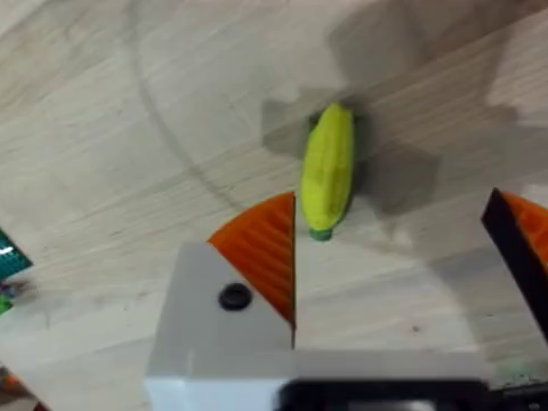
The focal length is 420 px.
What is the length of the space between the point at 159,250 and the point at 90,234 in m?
0.057

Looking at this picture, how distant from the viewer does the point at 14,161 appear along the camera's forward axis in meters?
0.320

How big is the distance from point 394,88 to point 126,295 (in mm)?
270

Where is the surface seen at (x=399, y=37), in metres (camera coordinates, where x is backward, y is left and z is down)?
(-0.227, -0.069, -0.092)

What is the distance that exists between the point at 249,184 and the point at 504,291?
18.9 cm

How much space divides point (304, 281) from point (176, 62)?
175 millimetres

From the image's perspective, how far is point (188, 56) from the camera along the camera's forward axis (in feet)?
0.850

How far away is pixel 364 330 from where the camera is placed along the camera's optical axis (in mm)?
319

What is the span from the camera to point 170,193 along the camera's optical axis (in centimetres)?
30.4

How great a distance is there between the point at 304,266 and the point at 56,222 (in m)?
0.201

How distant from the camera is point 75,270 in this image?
0.356 meters

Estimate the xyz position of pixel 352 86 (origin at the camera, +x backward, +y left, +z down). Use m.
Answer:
(-0.244, -0.046, -0.070)

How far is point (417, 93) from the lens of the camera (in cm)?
23.7

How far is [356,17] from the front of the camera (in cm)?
22.7

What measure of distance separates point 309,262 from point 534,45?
7.41 inches

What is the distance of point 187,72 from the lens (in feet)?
0.864

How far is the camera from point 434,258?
280 millimetres

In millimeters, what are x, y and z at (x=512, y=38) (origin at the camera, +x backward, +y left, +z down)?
(-215, -125, -88)

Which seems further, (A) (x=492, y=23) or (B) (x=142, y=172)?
(B) (x=142, y=172)

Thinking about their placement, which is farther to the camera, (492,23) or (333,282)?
(333,282)
